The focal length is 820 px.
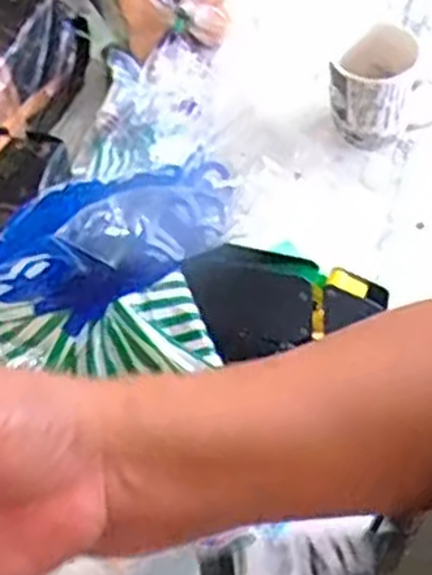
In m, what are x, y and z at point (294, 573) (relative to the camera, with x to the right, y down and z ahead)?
(0.023, 0.084, 0.235)

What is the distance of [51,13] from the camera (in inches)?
32.73

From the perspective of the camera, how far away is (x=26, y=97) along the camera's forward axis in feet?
2.734

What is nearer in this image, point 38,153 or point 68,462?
point 68,462

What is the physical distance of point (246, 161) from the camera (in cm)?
84.1

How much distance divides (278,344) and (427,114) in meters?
0.306

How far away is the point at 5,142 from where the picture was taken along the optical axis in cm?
71.7

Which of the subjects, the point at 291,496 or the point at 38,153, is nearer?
the point at 291,496

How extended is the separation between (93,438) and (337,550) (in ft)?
0.287

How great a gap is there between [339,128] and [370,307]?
317mm

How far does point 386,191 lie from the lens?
800 millimetres

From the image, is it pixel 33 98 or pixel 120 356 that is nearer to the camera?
pixel 120 356

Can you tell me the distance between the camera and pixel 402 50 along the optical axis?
800mm

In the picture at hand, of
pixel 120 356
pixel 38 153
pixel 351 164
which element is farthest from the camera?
pixel 351 164

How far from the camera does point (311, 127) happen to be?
0.837 m

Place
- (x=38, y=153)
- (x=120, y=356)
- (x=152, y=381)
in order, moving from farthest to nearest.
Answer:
(x=38, y=153)
(x=120, y=356)
(x=152, y=381)

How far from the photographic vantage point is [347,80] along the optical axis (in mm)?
763

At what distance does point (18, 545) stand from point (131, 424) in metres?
0.050

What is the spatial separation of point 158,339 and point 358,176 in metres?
0.455

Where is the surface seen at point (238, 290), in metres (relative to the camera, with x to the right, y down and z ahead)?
(0.017, 0.003, 0.619)

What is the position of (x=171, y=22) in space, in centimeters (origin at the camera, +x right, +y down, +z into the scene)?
(-4.2, -26.3, 86.0)

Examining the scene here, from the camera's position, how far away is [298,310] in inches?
23.83

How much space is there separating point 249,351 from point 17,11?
0.402m
